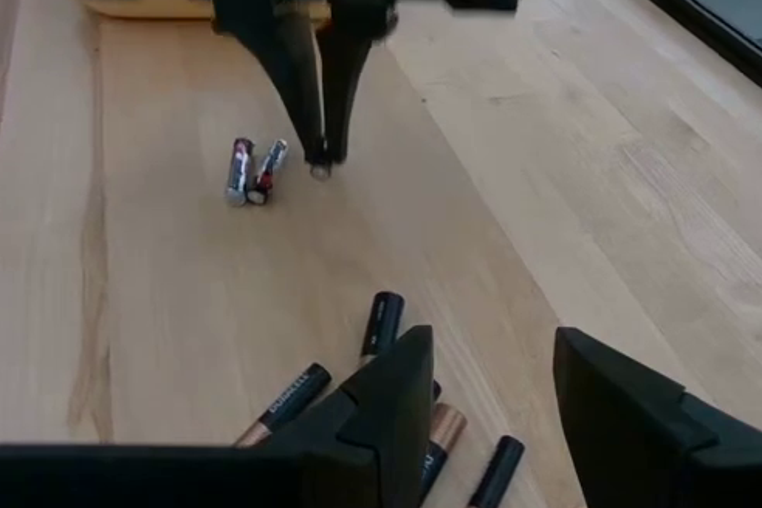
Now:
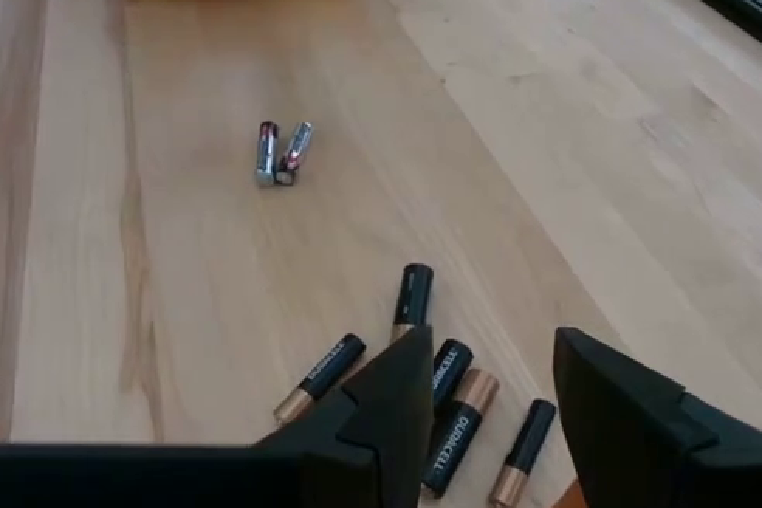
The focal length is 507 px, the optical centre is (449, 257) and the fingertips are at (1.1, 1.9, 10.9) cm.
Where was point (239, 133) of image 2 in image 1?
[212, 150]
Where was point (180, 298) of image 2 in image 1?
[139, 323]
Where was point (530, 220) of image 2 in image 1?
[505, 247]
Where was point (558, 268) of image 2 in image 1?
[531, 296]
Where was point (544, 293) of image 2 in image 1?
[515, 322]
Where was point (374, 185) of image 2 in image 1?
[348, 207]
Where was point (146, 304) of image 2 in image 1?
[102, 330]
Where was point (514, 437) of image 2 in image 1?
[481, 475]
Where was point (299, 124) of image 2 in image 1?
[274, 142]
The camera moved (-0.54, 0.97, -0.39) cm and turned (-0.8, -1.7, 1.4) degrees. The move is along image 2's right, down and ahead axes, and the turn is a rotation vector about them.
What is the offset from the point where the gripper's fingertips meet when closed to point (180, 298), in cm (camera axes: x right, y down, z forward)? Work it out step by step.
In image 1: (139, 323)
Lens distortion: small
Without the rotation = (139, 323) rotated by (0.8, 1.7, -1.4) degrees = (161, 322)
Disparity in y = 322 − 298 = 24 px
Pixels from centre = 322 − 257 = 65 px
Depth = (focal length × move down − pixels from centre × move ahead) / disparity = (507 × 0.97 − 65 × (-0.39)) / 24 = (491.79 − (-25.35)) / 24 = 517.14 / 24 = 21.5 cm
Right of the camera = (x − centre x) × depth / focal length = (180 − 449) × 21.5 / 507 = -11.4 cm
Down from the camera = (y − centre y) × depth / focal length = (298 − 257) × 21.5 / 507 = 1.7 cm
Offset = (right, down, depth) − fingertips = (-11.4, 1.7, 21.5) − (1.1, 1.9, 10.9) = (-12.5, -0.2, 10.6) cm
Would closing now pinch that exact spot? no
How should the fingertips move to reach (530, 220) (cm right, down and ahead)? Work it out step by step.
In image 1: (505, 247)
Lens distortion: small
Without the rotation = (505, 247) rotated by (0.8, 1.7, -1.4) degrees = (520, 238)
Disparity in y = 238 − 220 = 18 px
Pixels from centre = 238 − 257 = -19 px
Depth = (focal length × move down − pixels from centre × move ahead) / disparity = (507 × 0.97 − (-19) × (-0.39)) / 18 = (491.79 − 7.41) / 18 = 484.38 / 18 = 26.9 cm
Right of the camera = (x − centre x) × depth / focal length = (530 − 449) × 26.9 / 507 = 4.3 cm
Down from the camera = (y − centre y) × depth / focal length = (220 − 257) × 26.9 / 507 = -2.0 cm
Offset = (right, down, depth) − fingertips = (4.3, -2.0, 26.9) − (1.1, 1.9, 10.9) = (3.2, -3.9, 16.0) cm
Would closing now pinch that exact spot? no
